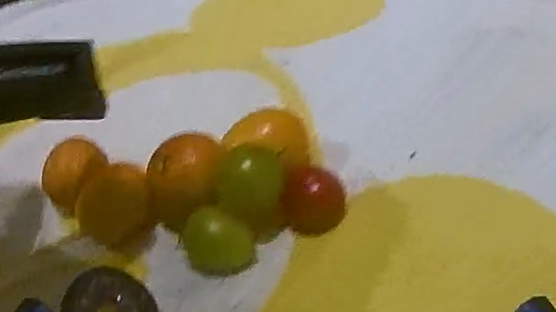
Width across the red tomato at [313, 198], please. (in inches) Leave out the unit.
1.1
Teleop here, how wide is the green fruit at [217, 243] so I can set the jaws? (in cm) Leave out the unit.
3.1
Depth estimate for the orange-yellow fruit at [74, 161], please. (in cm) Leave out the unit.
27.3
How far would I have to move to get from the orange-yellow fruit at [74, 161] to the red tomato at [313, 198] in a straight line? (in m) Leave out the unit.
0.124
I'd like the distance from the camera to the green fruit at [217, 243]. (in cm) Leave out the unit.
22.9
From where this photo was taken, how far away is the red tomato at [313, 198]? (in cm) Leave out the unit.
23.6
